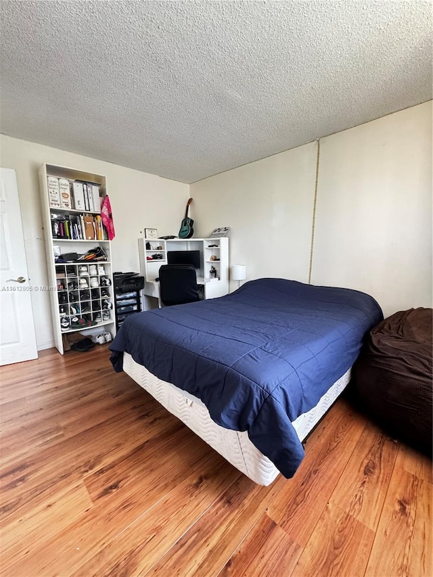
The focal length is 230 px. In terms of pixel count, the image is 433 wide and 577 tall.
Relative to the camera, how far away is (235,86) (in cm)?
184

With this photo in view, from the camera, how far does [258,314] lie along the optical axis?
6.93 feet

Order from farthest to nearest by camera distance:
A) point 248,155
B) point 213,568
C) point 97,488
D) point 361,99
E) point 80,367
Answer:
point 248,155, point 80,367, point 361,99, point 97,488, point 213,568

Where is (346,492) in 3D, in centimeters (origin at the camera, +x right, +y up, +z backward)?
(67, -106, -120)

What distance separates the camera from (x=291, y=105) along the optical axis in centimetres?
210

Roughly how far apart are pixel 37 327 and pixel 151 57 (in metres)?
3.12

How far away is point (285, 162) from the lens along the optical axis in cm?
303

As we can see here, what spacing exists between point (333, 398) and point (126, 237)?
339cm

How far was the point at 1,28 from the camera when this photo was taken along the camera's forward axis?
1.35 m

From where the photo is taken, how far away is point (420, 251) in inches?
85.6

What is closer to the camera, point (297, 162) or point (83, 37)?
point (83, 37)

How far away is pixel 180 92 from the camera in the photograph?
1.89 metres

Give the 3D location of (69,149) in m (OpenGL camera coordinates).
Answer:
(-1.89, 1.78, -2.98)

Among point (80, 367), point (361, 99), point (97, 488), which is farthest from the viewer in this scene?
point (80, 367)

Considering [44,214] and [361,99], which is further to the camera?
[44,214]

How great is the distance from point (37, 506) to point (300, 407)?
139 cm

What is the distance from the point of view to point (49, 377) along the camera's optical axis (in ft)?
7.65

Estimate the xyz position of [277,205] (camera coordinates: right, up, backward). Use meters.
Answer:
(0.83, 1.14, -3.17)

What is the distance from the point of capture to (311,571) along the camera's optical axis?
0.90 meters

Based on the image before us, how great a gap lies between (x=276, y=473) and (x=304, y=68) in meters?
2.56

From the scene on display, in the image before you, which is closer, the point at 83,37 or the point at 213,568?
the point at 213,568

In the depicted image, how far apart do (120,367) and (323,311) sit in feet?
6.26

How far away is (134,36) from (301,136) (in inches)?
76.6
